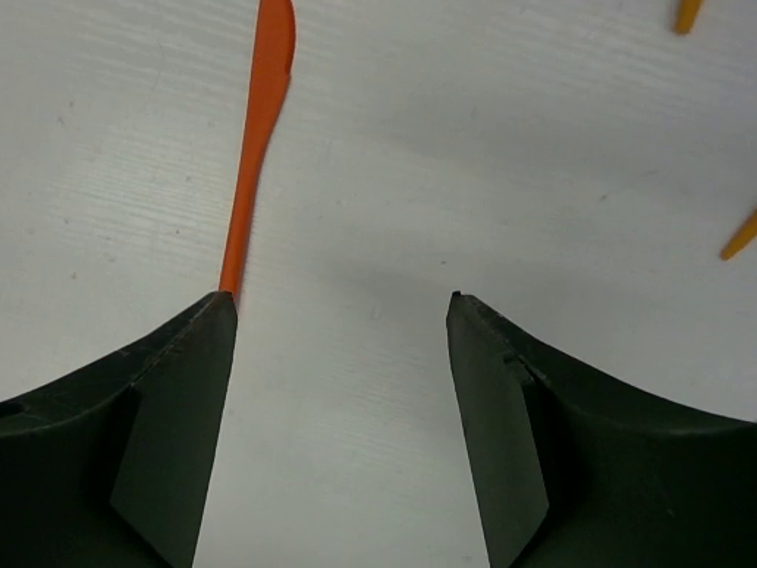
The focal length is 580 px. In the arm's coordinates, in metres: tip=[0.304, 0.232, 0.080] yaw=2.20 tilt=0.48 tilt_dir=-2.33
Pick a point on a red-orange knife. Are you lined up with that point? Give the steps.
Red-orange knife: pixel (258, 125)
Spot straight below the gripper: (360, 206)
Error right in the picture ≈ -0.037 m
Error up in the picture ≈ 0.031 m
Picture right, in the arm's axes = (cos(yaw), sin(yaw)) = (cos(2.20), sin(2.20)) = (-0.589, 0.808)
Picture up, in the arm's axes = (-sin(yaw), cos(yaw)) = (-0.808, -0.589)
Move = error right × picture right + error up × picture up = -0.037 × (-0.589, 0.808) + 0.031 × (-0.808, -0.589) = (-0.003, -0.048) m
Goal = tip + move = (0.304, 0.232) + (-0.003, -0.048) = (0.301, 0.184) m
Length of the move = √((-0.003)² + (-0.048)²) = 0.048 m
Lined up (within 0.02 m)? 0.048 ≥ 0.02, so no
